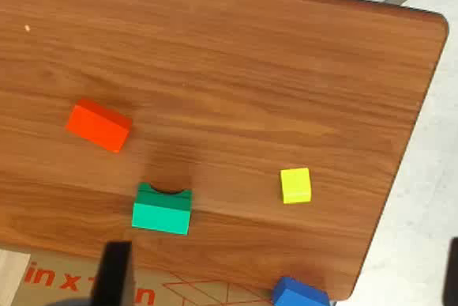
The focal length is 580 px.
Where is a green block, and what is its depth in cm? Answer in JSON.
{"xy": [161, 211], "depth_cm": 59.9}
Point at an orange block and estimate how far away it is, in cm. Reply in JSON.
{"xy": [98, 124], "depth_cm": 59.7}
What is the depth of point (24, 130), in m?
0.64
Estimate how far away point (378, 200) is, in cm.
63.3
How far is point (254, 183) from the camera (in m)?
0.64
